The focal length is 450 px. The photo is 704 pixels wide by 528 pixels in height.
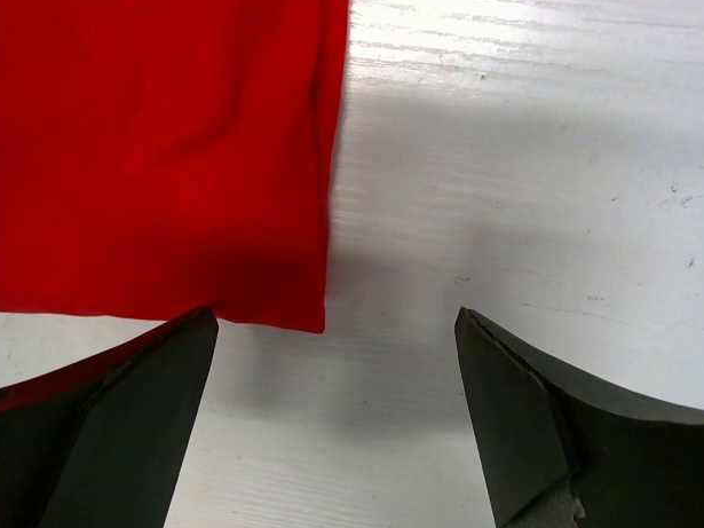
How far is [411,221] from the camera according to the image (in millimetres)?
157

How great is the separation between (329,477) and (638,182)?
172 mm

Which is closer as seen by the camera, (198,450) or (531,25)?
(531,25)

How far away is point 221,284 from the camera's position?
15.4 cm

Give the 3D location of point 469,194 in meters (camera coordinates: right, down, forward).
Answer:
(0.040, -0.024, 0.151)

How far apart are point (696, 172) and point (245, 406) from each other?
0.188 m

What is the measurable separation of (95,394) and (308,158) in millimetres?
91

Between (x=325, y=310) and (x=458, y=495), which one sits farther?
(x=458, y=495)

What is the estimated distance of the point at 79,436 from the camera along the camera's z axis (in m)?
0.076

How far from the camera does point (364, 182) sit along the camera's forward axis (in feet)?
0.502

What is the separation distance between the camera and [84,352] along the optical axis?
0.189 m

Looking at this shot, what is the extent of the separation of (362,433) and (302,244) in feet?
0.303

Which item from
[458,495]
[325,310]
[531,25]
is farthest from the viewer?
[458,495]

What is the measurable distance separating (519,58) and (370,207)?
6.5 centimetres

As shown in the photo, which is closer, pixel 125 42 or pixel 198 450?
pixel 125 42

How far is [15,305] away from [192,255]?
7.0cm

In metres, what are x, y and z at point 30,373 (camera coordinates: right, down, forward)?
(-0.142, 0.049, 0.196)

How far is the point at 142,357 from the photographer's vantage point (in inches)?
3.89

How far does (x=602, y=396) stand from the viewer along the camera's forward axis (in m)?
0.078

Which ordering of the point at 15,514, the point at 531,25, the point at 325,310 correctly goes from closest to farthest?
the point at 15,514, the point at 531,25, the point at 325,310

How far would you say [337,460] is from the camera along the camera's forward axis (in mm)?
199

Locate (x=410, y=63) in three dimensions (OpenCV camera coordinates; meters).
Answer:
(0.018, -0.062, 0.138)

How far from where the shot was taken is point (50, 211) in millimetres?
151
